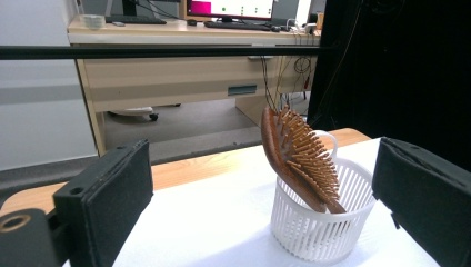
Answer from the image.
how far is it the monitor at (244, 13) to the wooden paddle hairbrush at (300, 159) 1.691m
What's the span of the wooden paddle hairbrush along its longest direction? 0.136m
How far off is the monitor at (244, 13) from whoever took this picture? 1.674m
